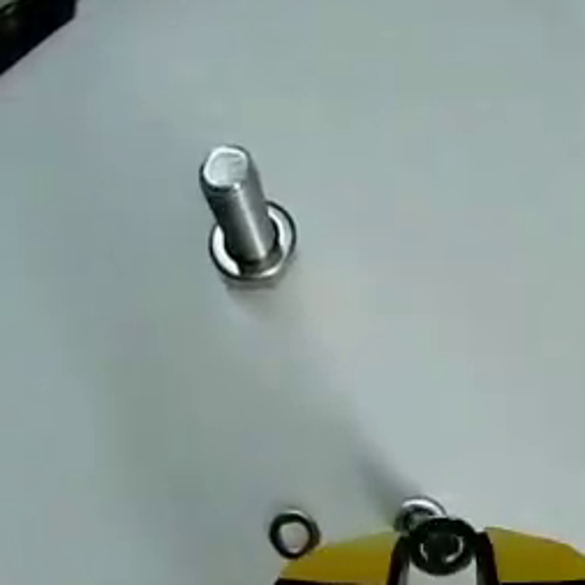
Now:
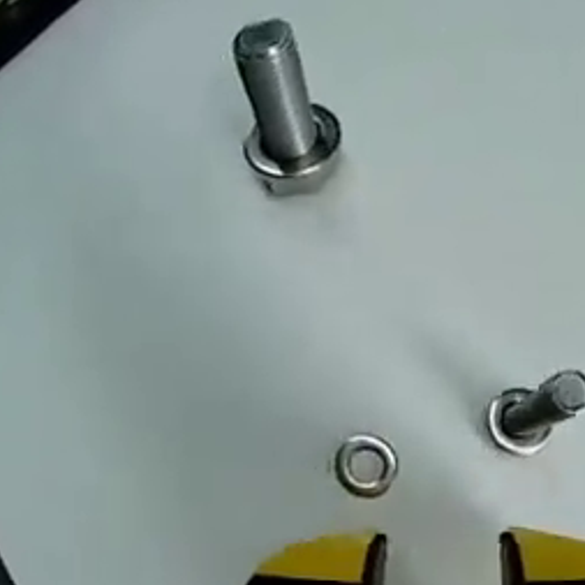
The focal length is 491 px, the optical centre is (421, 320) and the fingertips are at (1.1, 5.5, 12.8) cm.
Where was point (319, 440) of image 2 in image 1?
[259, 511]
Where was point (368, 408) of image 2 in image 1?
[300, 492]
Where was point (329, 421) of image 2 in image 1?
[267, 497]
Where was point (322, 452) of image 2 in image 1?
[261, 520]
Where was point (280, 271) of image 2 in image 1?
[235, 361]
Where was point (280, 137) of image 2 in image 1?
[242, 243]
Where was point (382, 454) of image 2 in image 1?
[310, 527]
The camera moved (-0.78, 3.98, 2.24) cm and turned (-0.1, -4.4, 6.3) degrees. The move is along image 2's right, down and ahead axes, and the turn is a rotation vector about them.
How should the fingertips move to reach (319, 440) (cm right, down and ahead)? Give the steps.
Match in image 1: (259, 511)
Lens distortion: too large to triangulate
Depth ≈ 14.7 cm
Right of the camera ≈ -3.2 cm
Down from the camera ≈ 3.7 cm
From the fingertips = (right, down, depth) - fingertips = (-3.2, 3.7, 14.7) - (1.1, 5.5, 12.8) = (-4.3, -1.8, 1.9) cm
If I closed now, would that point be between the fingertips? no
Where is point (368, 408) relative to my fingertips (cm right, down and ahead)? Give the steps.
Match in image 1: (300, 492)
Lens distortion: too large to triangulate
Depth ≈ 15.1 cm
Right of the camera = (x - centre x) × depth / focal length = (368 - 421) × 15.1 / 491 = -1.6 cm
Down from the camera = (y - centre y) × depth / focal length = (408 - 320) × 15.1 / 491 = 2.7 cm
From the fingertips = (right, down, depth) - fingertips = (-1.6, 2.7, 15.1) - (1.1, 5.5, 12.8) = (-2.7, -2.8, 2.3) cm
If I closed now, would that point be between the fingertips? no
